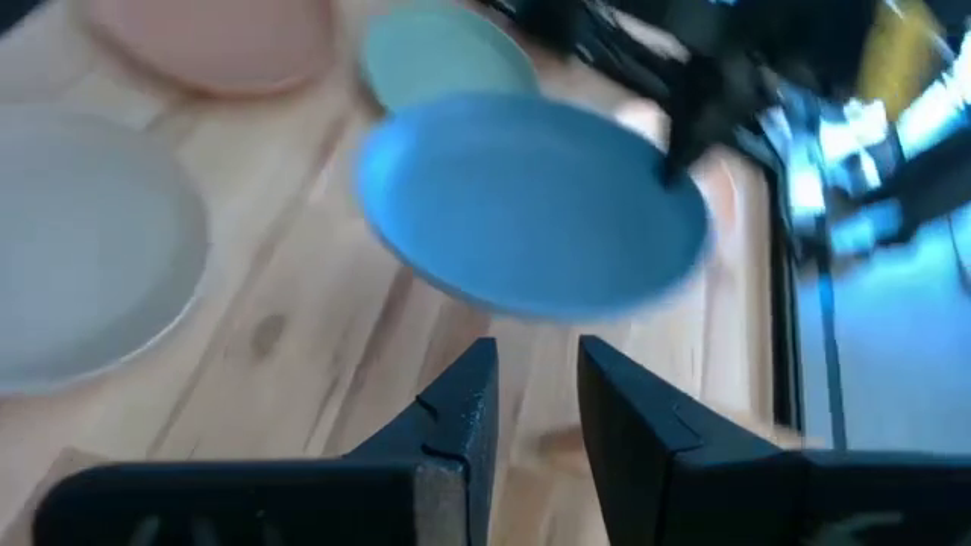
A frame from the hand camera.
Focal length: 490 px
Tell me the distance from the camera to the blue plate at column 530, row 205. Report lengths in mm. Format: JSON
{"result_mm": 290}
